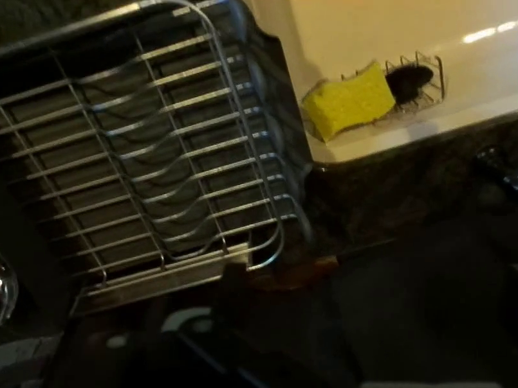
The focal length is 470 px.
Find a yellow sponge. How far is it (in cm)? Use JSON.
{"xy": [345, 103], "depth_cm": 67.3}
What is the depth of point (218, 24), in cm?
46.2
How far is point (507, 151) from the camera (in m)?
0.671
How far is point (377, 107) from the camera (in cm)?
68.1
